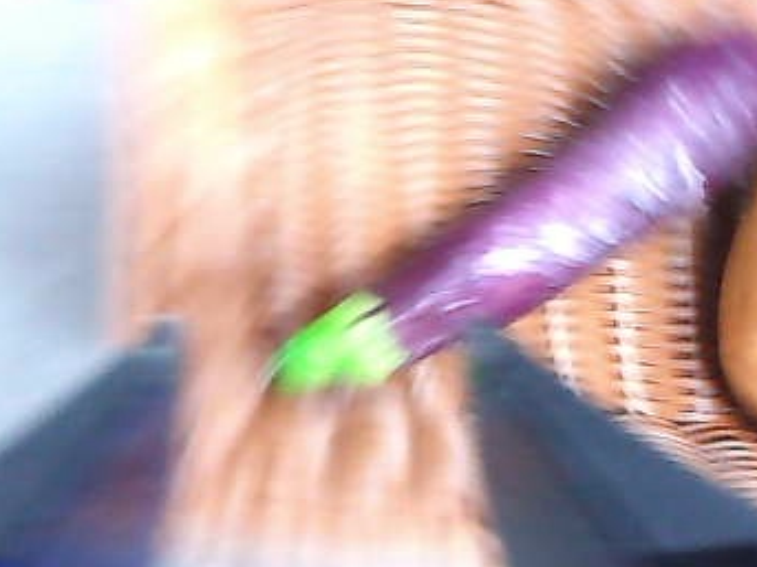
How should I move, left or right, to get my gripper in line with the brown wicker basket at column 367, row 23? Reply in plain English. To bring the tool in line with the brown wicker basket at column 367, row 23, nudge it right.
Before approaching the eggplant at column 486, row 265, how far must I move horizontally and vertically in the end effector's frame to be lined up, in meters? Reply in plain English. The in-plane displacement from the gripper axis to the eggplant at column 486, row 265 amounts to 0.043 m to the right and 0.050 m down.
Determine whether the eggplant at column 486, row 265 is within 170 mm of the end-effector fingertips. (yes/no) Yes.
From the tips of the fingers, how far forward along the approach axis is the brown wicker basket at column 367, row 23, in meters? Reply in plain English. Counting only the direction the gripper points, the brown wicker basket at column 367, row 23 is ahead of the jaw tips by 0.184 m.
